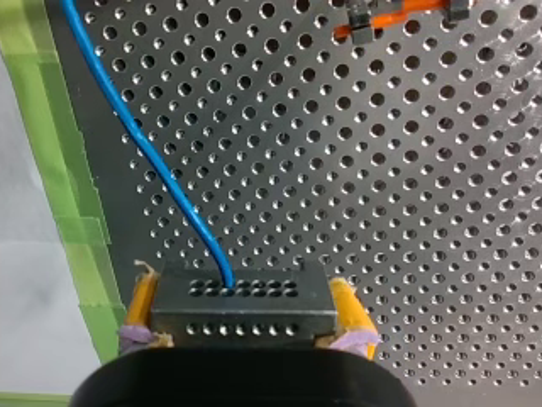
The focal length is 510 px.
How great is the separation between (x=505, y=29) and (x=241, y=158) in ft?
0.571

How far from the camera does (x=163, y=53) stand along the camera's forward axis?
0.321m

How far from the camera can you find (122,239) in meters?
0.401

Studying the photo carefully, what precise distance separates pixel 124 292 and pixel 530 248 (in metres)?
0.315

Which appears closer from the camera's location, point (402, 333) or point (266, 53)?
point (266, 53)

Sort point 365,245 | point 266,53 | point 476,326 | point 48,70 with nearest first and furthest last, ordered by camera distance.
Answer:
point 266,53 < point 48,70 < point 365,245 < point 476,326

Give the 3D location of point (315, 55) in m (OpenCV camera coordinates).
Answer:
(0.027, -0.089, 0.312)

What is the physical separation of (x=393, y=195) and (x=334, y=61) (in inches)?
4.05

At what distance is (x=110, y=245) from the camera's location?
40.5 cm

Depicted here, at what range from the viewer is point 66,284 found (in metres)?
0.435

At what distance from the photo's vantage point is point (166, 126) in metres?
0.348

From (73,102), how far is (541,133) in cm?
30.1

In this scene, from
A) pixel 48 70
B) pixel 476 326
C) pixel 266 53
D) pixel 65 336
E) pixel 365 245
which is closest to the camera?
pixel 266 53

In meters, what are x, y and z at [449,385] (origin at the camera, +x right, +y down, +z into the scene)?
(0.150, 0.154, 0.440)

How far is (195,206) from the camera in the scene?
37.7 cm

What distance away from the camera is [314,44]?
30.9cm

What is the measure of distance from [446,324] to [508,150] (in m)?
0.148

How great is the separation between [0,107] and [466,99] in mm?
313

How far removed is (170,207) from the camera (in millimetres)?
381

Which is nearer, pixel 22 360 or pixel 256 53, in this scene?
pixel 256 53

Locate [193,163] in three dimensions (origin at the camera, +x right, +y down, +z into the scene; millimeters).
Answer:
(-55, -28, 359)

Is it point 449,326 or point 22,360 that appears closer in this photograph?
point 449,326

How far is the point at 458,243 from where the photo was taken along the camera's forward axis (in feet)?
1.220
